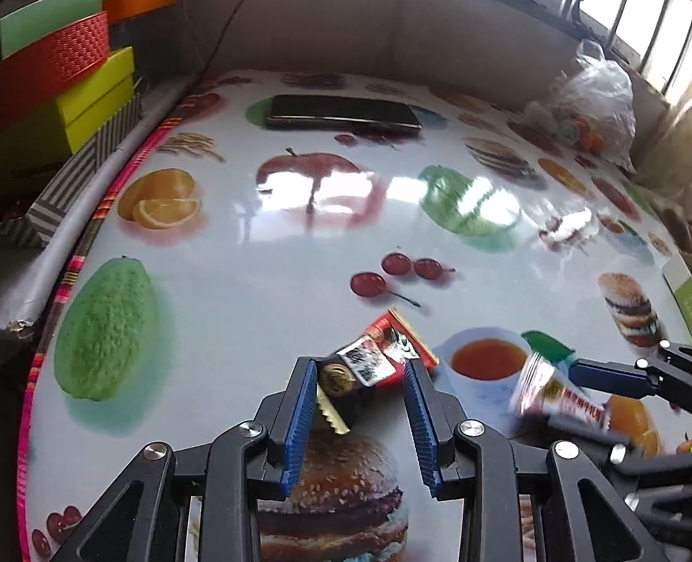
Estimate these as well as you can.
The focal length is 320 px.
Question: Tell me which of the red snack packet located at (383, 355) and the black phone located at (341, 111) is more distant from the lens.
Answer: The black phone

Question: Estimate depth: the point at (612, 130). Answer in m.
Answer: 0.351 meters

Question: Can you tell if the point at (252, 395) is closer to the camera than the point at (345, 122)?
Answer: Yes

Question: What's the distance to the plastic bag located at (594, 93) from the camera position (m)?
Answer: 0.330 meters

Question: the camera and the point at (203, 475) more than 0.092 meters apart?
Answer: No

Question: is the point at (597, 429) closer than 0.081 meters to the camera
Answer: No

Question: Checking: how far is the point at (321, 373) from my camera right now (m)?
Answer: 0.128 meters

